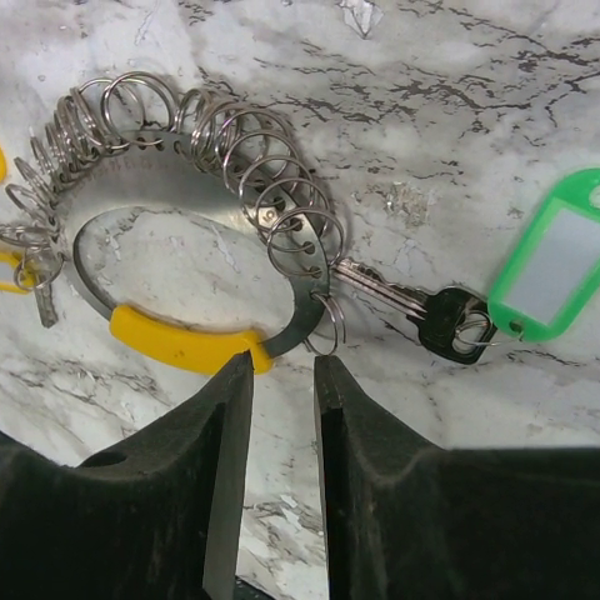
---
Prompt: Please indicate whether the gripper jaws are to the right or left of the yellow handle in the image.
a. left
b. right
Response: b

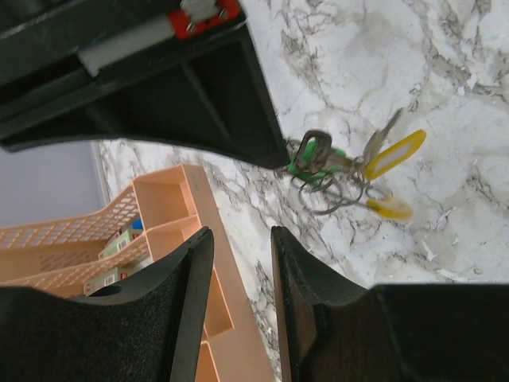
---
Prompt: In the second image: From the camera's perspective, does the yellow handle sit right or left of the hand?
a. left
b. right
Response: b

